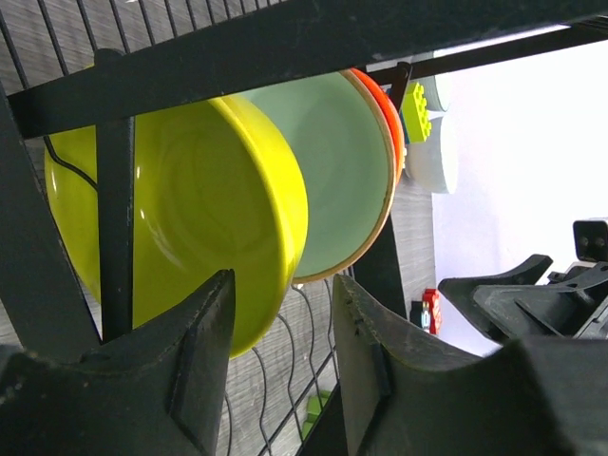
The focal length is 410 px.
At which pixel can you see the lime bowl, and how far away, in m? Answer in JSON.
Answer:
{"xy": [200, 209], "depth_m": 0.170}

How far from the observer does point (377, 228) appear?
19.8 centimetres

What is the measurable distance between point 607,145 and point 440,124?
316 millimetres

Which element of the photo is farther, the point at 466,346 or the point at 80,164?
the point at 466,346

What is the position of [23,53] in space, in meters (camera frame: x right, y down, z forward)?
(-0.118, -0.073, 0.166)

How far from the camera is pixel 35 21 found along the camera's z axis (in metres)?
0.170

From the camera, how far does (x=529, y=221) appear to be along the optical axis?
2.446ft

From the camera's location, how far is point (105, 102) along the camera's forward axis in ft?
0.293

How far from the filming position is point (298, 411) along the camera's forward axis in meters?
0.328

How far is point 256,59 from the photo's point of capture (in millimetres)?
69

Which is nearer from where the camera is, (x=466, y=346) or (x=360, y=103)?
(x=360, y=103)

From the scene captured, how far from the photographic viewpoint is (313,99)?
0.632 feet

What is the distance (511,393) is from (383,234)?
33.8 cm

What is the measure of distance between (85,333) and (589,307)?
37.0cm

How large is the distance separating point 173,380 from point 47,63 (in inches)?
6.78

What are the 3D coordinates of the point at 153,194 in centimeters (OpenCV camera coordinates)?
(-6.4, -1.4, 17.2)

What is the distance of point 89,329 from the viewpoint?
0.118 metres

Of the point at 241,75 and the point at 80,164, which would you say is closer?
the point at 241,75
